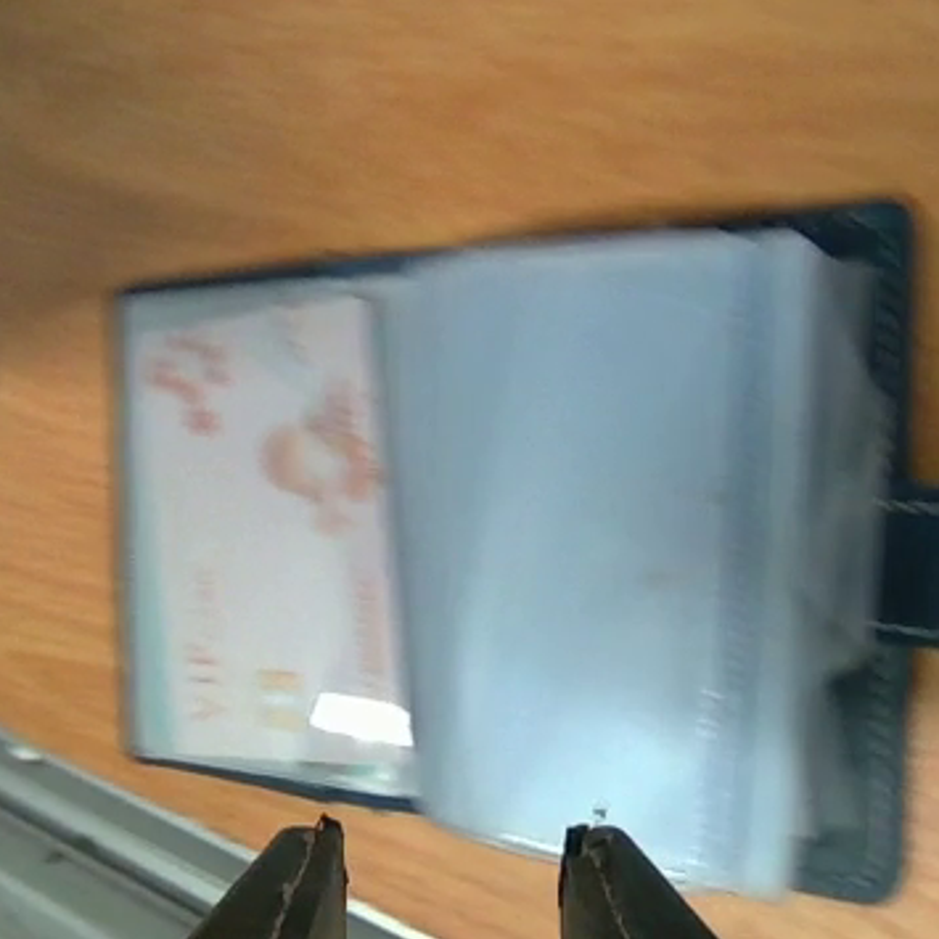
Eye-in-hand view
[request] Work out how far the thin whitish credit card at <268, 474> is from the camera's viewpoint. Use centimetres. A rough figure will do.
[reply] 20cm.
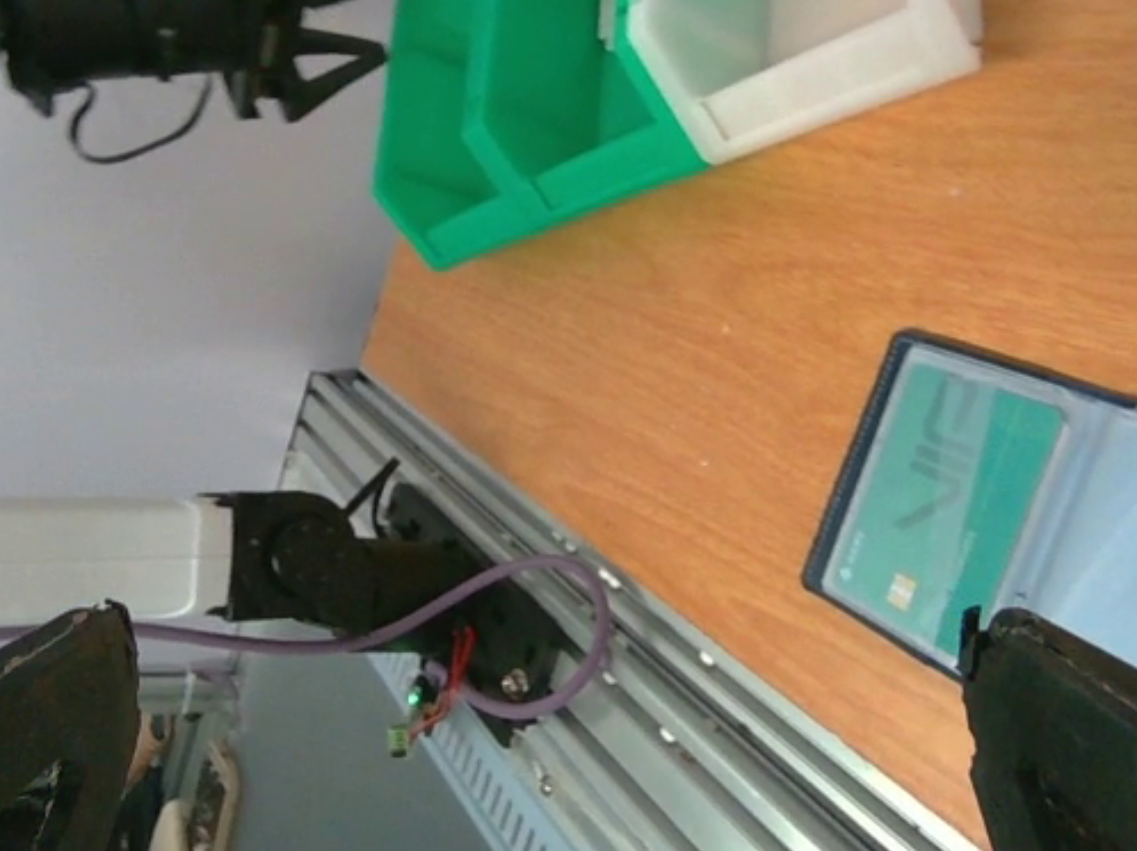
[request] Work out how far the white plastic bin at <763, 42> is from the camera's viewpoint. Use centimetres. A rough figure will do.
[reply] 41cm.
